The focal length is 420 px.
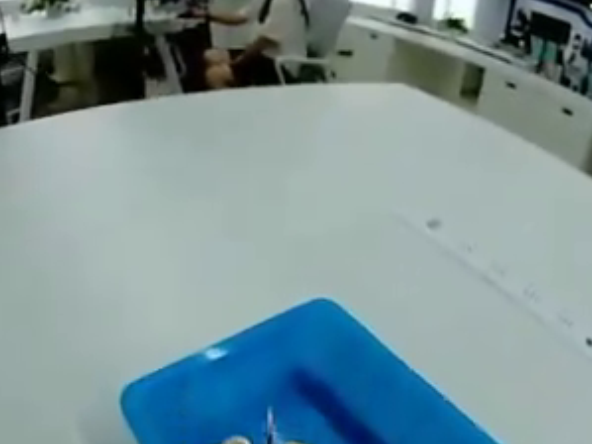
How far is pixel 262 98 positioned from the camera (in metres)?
0.71

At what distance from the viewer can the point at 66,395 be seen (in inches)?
7.56

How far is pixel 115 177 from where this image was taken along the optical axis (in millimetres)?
403

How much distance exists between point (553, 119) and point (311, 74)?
4.647 ft

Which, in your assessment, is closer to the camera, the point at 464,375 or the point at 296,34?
the point at 464,375

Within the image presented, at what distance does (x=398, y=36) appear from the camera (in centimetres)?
275.1

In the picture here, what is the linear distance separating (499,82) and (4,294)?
266.1 cm

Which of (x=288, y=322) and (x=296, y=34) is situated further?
(x=296, y=34)

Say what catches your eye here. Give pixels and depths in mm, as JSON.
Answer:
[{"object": "container", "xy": [422, 433], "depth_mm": 178}]

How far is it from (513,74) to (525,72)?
0.58 metres

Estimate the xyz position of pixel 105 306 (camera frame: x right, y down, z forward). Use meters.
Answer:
(-0.126, 0.056, 0.255)

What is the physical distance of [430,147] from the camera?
631 mm

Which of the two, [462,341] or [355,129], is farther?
[355,129]

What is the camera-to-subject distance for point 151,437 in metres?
0.14

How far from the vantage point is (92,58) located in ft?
7.55

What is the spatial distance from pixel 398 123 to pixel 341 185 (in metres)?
0.31

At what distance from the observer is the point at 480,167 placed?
0.60m

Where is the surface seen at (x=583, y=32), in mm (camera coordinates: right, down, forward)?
(4462, -2925, 4828)
